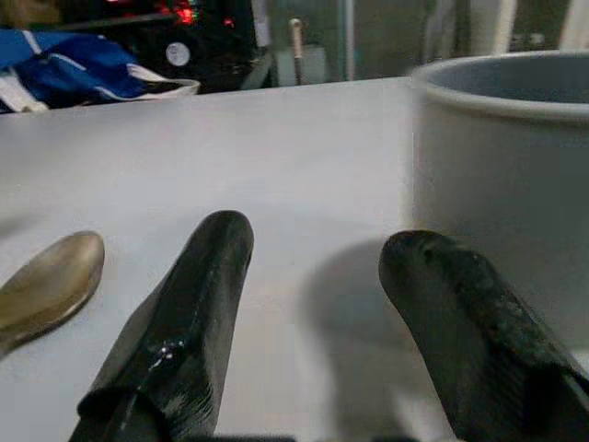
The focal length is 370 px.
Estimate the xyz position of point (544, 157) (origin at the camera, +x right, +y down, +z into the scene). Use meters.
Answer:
(0.051, -0.012, 0.076)

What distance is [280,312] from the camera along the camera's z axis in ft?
0.442

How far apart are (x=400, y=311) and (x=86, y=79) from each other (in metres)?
0.795

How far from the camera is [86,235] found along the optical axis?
18.2 centimetres

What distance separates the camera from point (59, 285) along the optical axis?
0.153 m

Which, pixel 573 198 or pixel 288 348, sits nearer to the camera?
pixel 573 198

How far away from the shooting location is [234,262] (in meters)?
0.085

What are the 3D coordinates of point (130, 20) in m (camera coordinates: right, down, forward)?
(-0.376, -0.447, 0.846)

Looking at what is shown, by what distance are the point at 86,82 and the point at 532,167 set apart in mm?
808

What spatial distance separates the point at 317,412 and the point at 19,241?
195 mm

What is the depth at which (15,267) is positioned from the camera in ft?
0.597

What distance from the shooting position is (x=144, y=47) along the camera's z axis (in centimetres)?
84.6

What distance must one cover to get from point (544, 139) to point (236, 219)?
70 millimetres

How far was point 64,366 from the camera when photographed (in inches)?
4.91

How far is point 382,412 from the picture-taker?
9.9cm

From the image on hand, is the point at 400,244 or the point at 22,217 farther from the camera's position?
the point at 22,217

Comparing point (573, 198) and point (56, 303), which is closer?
point (573, 198)

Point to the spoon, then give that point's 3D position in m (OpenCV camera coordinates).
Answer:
(51, 281), at (-0.099, 0.026, 0.151)
